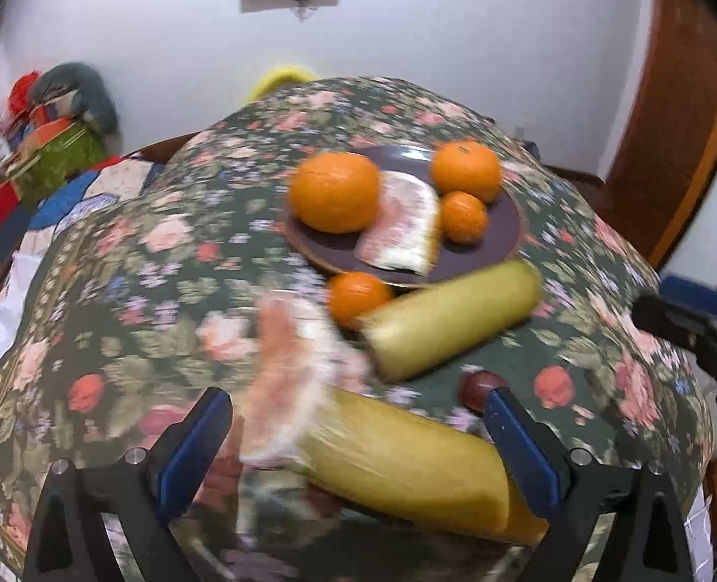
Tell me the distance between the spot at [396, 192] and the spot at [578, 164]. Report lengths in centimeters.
219.4
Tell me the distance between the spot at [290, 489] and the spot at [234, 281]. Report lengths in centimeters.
13.2
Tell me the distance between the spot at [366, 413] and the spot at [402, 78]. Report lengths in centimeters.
152.4
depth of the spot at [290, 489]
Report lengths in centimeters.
10.5
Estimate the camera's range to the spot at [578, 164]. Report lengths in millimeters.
1635
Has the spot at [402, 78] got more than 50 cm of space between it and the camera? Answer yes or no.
yes
